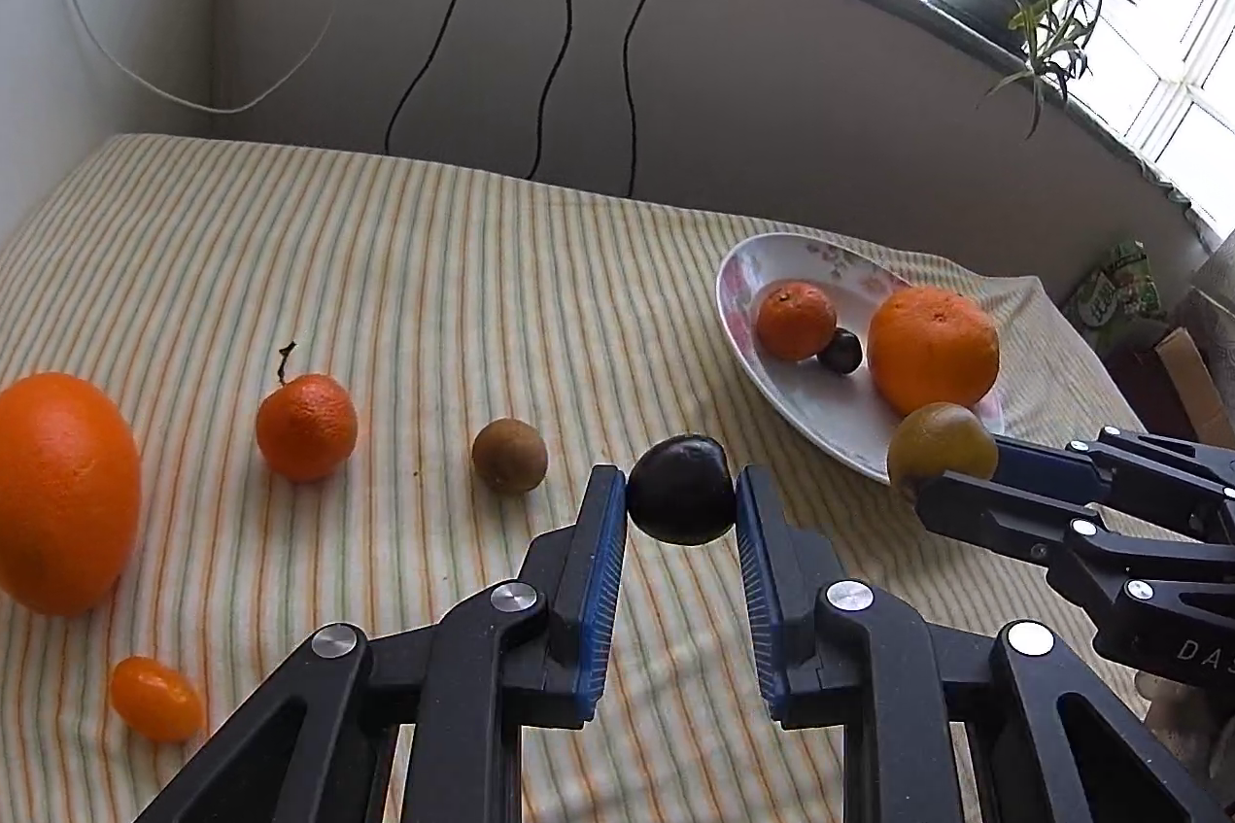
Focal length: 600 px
[request] Someone says the small brown round fruit at column 506, row 453 is nearer to the camera than the potted plant. Are they right? Format: JSON
[reply] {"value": "yes"}
[request] Scanning the image column by column from right to left, which do you reach first, the potted plant or the small brown round fruit at column 506, row 453? Format: JSON
[reply] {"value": "the potted plant"}
[request] If the potted plant is to end up where the small brown round fruit at column 506, row 453 is now, must it go left or right in the camera view? Format: JSON
[reply] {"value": "left"}
[request] Dragging both straight at the camera, does the potted plant reach it before the small brown round fruit at column 506, row 453? Format: JSON
[reply] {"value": "no"}
[request] Would the white shallow dish at column 840, row 413 be on the right or left hand side of a person looking over the camera's shoulder? Format: JSON
[reply] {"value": "right"}
